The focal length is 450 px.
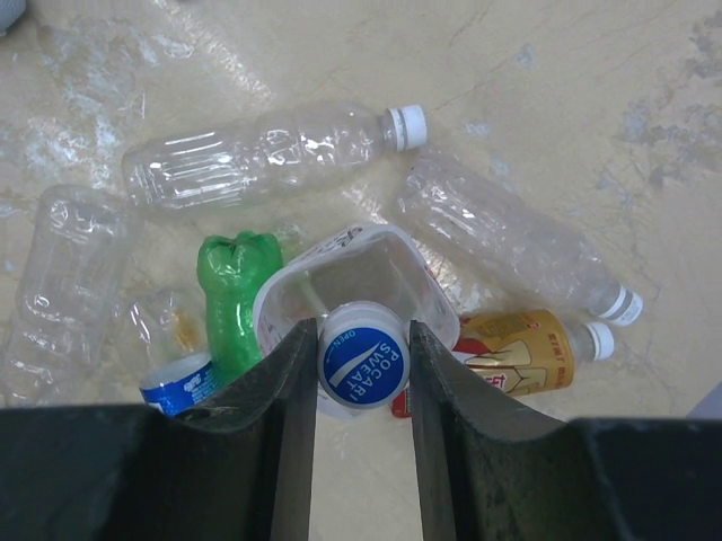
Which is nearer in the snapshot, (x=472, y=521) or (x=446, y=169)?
(x=472, y=521)

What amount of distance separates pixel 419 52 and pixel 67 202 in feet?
0.914

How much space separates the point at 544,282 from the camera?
342 mm

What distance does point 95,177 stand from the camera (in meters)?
0.348

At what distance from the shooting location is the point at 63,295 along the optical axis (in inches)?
12.04

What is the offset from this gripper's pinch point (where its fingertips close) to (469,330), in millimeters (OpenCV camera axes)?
(77, 23, 188)

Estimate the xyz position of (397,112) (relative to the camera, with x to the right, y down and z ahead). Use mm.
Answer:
(20, -118, 316)

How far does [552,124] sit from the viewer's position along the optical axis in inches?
14.45

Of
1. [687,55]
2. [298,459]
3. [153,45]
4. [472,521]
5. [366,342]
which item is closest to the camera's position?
[472,521]

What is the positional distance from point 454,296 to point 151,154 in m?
0.266

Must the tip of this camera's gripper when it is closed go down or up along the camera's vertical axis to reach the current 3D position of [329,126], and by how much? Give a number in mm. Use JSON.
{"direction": "up", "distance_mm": 138}

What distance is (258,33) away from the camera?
1.128 ft

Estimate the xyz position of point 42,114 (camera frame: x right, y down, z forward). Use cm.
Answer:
(-25.4, -12.7, 34.0)

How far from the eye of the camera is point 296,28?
345mm

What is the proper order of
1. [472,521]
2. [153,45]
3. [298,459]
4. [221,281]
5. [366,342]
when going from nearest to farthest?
[472,521] → [298,459] → [366,342] → [221,281] → [153,45]

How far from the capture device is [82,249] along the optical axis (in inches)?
12.01

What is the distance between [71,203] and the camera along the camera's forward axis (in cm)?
28.7

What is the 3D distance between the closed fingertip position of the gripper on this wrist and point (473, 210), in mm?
200

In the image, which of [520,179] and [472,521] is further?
[520,179]

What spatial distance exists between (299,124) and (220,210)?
0.094 m

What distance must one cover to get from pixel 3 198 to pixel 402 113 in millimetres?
318

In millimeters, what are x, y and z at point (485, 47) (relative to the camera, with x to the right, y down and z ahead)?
(94, -186, 356)

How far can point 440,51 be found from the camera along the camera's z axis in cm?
35.4

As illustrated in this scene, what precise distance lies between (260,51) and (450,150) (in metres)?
0.170

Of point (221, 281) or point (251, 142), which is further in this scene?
point (251, 142)

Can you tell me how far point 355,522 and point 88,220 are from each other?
33.0 cm

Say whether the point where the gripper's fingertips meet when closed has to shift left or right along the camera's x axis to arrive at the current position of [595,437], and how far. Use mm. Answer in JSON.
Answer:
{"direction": "right", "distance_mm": 19}
